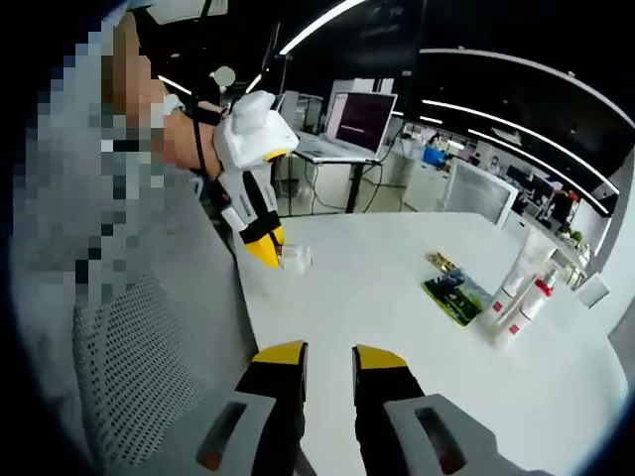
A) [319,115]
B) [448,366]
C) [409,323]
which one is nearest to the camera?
[448,366]

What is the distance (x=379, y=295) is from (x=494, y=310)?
20.0cm

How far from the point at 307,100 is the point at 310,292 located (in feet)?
18.370

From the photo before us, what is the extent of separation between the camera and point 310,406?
16.3 cm

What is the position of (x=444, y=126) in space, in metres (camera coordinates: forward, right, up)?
(4.373, 3.060, 3.291)

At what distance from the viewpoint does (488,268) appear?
0.450 metres

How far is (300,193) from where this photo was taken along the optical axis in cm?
208.0

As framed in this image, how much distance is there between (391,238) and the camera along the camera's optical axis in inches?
18.88

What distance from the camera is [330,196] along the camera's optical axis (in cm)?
198.9

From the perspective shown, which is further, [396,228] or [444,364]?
[396,228]

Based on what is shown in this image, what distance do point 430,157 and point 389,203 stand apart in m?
0.903

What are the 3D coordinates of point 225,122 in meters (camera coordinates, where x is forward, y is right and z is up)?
(0.163, -0.104, 0.125)

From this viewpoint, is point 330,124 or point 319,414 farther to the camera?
point 330,124

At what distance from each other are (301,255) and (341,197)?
1.869m

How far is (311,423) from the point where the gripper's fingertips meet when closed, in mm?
116

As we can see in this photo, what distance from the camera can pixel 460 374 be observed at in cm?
20.1

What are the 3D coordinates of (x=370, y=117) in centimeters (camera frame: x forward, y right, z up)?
(61.4, 13.8, 45.1)

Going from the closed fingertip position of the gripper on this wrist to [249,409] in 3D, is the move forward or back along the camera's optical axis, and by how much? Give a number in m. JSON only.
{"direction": "back", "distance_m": 0.079}

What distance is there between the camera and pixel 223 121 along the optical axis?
164 mm

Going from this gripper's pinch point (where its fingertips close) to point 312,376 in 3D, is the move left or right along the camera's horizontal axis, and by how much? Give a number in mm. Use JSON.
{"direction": "left", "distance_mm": 31}

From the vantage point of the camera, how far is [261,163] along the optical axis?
0.196 meters

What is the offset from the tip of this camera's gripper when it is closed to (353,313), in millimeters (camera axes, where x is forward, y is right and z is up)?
(148, 20, -34)

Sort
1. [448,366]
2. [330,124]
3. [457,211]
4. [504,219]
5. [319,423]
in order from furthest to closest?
[457,211] → [504,219] → [330,124] → [448,366] → [319,423]

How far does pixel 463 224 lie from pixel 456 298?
50.5 cm

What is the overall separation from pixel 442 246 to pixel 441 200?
0.883m

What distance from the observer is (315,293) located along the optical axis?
11.71 inches

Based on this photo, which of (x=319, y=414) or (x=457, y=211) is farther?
(x=457, y=211)
